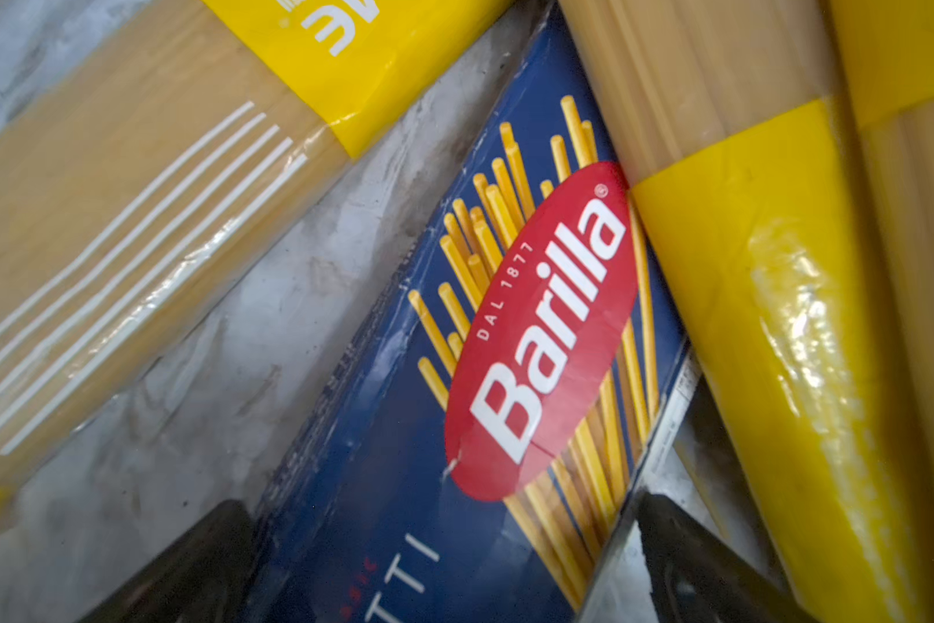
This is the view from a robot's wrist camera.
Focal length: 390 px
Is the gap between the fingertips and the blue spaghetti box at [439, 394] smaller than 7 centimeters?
Yes.

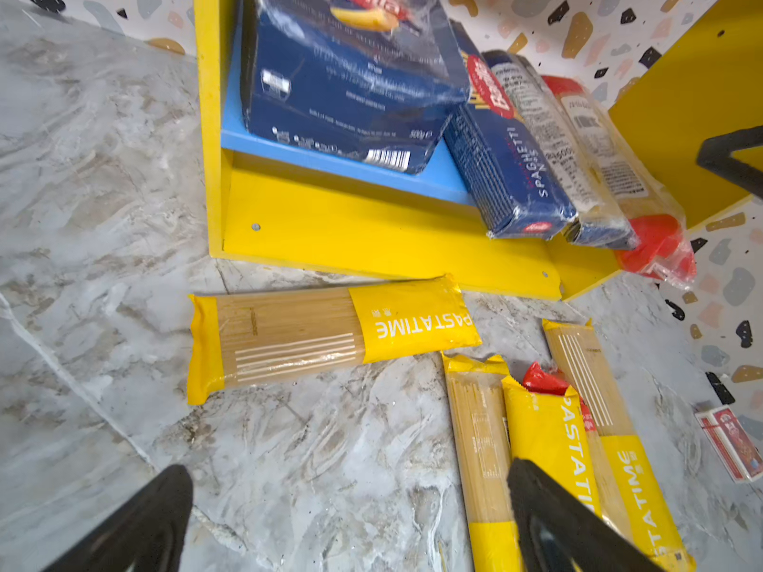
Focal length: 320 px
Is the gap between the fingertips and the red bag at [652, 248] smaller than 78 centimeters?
Yes.

